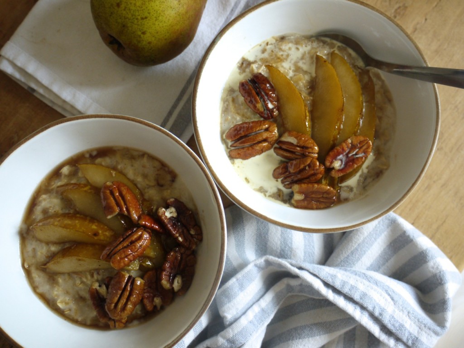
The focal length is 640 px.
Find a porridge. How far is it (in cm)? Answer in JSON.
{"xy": [109, 238], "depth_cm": 40.0}
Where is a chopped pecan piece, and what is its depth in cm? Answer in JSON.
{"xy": [298, 171], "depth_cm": 41.2}
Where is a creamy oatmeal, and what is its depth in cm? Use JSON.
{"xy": [58, 203], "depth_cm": 41.0}
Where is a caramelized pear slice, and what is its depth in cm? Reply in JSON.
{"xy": [366, 117], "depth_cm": 42.7}
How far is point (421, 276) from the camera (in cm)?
43.9
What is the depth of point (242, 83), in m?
0.421
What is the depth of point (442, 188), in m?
0.450
